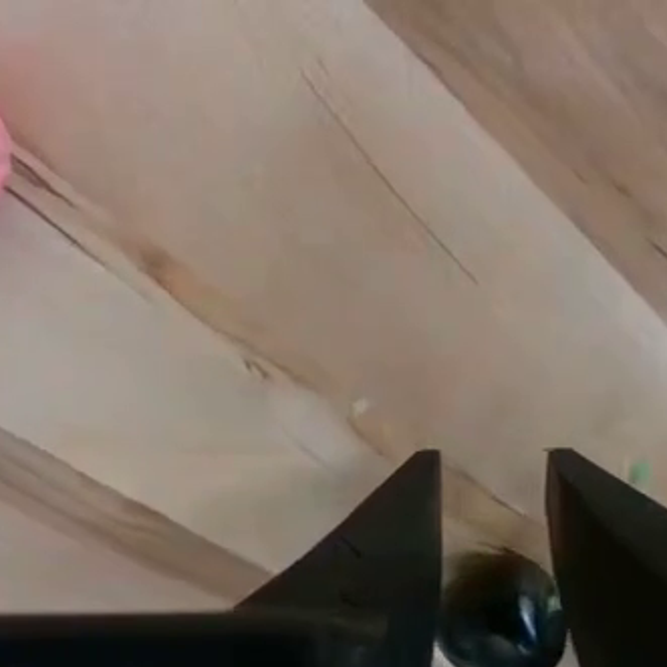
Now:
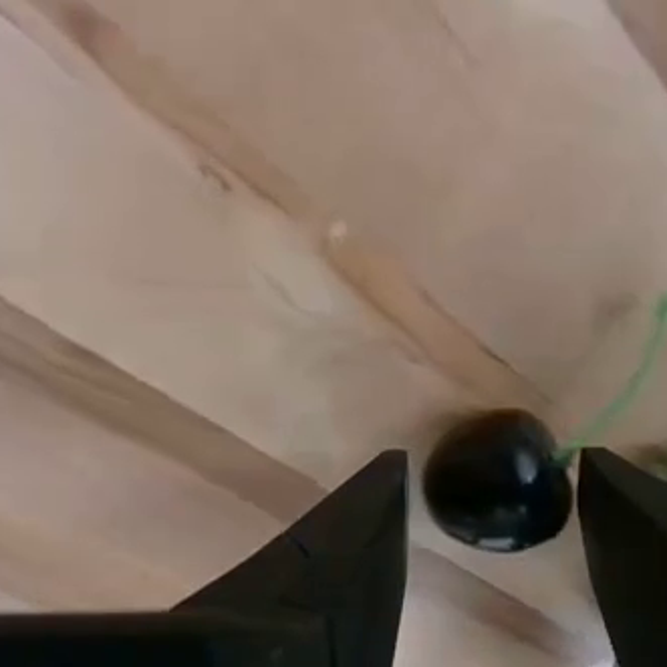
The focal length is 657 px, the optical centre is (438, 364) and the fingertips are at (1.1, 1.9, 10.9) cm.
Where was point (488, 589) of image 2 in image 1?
out of view
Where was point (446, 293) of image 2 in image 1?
[455, 451]
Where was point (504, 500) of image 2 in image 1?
[512, 632]
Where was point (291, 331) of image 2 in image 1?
[319, 485]
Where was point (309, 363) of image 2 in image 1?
[334, 510]
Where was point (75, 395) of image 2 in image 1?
[131, 544]
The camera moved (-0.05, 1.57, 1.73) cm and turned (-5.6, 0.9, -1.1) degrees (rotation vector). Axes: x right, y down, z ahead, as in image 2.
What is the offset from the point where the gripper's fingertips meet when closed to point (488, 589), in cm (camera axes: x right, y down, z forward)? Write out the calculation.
In image 1: out of view, so can't triangulate
Depth by eye ~ 15.5 cm
Right of the camera = (x - centre x) * depth / focal length = (488 - 438) * 15.5 / 657 = 1.2 cm
Down from the camera = (y - centre y) * depth / focal length = (589 - 364) * 15.5 / 657 = 5.3 cm
From the fingertips = (right, down, depth) - fingertips = (1.2, 5.3, 15.5) - (1.1, 1.9, 10.9) = (0.1, 3.4, 4.6) cm
Would closing now pinch that exact spot? no
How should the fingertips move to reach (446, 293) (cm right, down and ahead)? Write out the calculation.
In image 1: (455, 451)
Lens distortion: small
Without the rotation = (455, 451) rotated by (5.6, -0.9, 1.1) degrees = (444, 386)
Disparity in y = 386 - 293 = 93 px
Pixels from centre = 386 - 364 = 22 px
Depth = (focal length * move down - pixels from centre * move ahead) / disparity = (657 * 1.57 - 22 * 1.73) / 93 = (1031.49 - 38.06) / 93 = 993.43 / 93 = 10.7 cm
Right of the camera = (x - centre x) * depth / focal length = (446 - 438) * 10.7 / 657 = 0.1 cm
Down from the camera = (y - centre y) * depth / focal length = (293 - 364) * 10.7 / 657 = -1.2 cm
From the fingertips = (right, down, depth) - fingertips = (0.1, -1.2, 10.7) - (1.1, 1.9, 10.9) = (-1.0, -3.1, -0.2) cm
Would closing now pinch that exact spot? no
